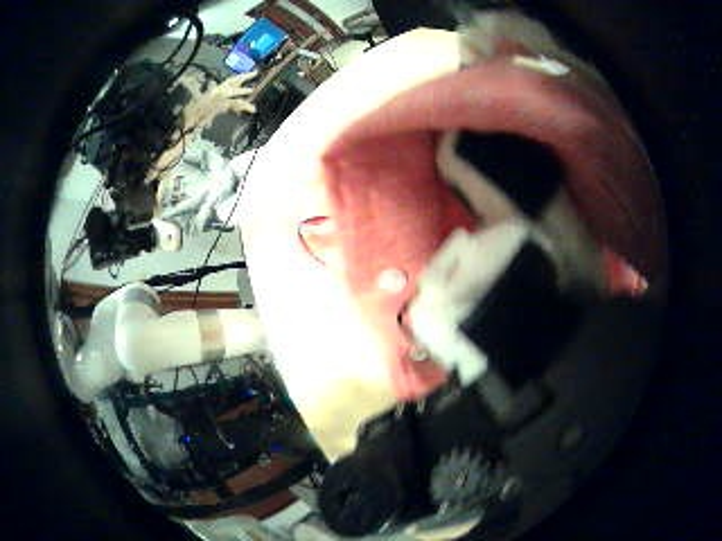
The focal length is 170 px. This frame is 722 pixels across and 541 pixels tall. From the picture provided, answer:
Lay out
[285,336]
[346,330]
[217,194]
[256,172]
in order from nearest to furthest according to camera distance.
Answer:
[346,330], [285,336], [256,172], [217,194]

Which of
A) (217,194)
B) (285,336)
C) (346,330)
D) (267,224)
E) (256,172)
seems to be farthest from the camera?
(217,194)

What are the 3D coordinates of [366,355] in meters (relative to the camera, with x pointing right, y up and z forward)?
(0.011, -0.098, 0.174)

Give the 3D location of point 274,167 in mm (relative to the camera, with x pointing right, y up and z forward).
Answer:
(-186, 222, 329)

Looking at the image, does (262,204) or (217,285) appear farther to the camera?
(217,285)

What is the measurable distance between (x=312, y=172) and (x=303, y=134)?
0.432ft

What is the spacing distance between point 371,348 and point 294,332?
0.127 meters

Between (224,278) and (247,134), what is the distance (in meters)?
1.600

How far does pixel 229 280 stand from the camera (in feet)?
4.877

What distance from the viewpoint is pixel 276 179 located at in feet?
1.028

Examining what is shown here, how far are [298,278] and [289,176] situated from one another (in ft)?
0.641

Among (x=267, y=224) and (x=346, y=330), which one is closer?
(x=346, y=330)

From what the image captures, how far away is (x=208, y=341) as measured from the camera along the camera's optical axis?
209 mm

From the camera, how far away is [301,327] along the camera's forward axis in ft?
0.754

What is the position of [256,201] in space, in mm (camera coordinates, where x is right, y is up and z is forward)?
(-237, 152, 352)

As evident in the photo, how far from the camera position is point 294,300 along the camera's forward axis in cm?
24.2

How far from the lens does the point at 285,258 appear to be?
0.263m

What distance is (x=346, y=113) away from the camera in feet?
0.751

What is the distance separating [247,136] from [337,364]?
7.574 feet

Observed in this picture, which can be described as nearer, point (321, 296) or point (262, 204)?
point (321, 296)

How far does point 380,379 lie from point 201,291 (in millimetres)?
1746

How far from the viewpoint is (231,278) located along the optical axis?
152.1cm

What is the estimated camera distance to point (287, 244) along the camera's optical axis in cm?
26.3
